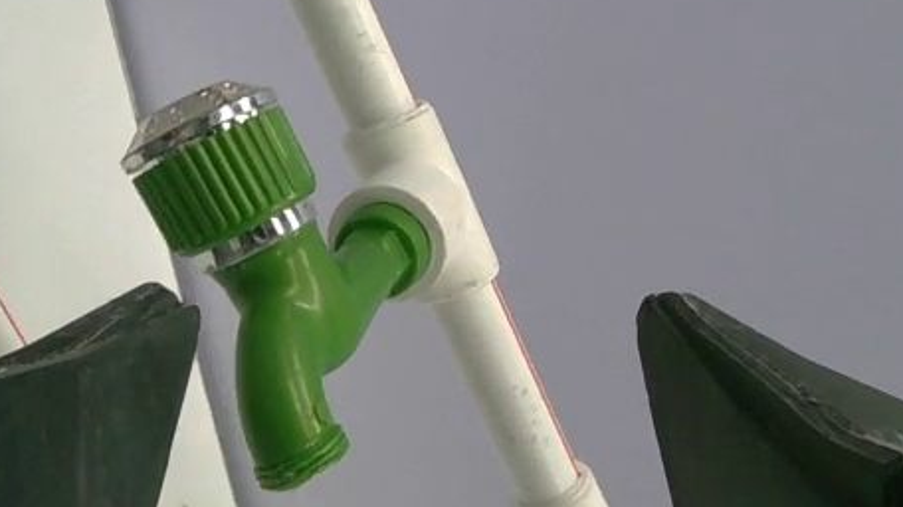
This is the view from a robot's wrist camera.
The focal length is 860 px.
- Not the length, the width: how wide is the ribbed knob?
- about 0.035 meters
- Range to the ribbed knob?
- about 0.181 meters
